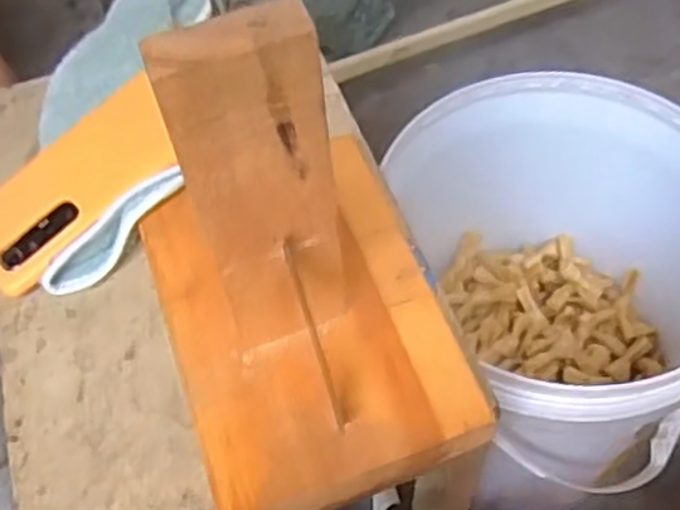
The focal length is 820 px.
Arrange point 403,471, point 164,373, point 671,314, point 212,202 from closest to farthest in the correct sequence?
point 212,202, point 403,471, point 164,373, point 671,314

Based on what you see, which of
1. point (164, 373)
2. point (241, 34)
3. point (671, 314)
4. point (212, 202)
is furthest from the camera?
point (671, 314)

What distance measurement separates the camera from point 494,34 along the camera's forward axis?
1.183m

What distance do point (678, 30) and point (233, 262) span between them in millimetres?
1091

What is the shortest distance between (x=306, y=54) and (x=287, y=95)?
17 millimetres

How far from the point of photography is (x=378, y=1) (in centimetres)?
123.5

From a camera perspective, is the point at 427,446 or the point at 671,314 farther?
the point at 671,314

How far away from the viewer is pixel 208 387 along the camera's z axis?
0.416 m

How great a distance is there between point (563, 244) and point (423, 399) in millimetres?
503

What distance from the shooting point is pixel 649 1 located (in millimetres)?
1288

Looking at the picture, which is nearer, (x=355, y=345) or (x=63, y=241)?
(x=355, y=345)

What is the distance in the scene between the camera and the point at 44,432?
436 millimetres

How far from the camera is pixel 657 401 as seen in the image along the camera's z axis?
22.06 inches

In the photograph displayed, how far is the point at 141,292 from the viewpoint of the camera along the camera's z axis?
48.4 centimetres

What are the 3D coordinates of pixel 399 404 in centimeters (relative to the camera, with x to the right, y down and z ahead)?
(3.0, 7.5, 40.2)

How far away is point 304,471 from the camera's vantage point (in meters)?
0.387

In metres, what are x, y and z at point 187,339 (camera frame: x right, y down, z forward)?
(-0.081, 0.045, 0.433)

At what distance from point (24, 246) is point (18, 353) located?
0.066 m

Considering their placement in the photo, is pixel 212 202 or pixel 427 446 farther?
pixel 427 446

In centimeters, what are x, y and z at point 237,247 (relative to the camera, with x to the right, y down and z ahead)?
(-4.4, -0.3, 35.2)

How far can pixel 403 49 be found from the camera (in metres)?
1.100

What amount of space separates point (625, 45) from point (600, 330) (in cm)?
58.2

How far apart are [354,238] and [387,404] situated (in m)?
0.104
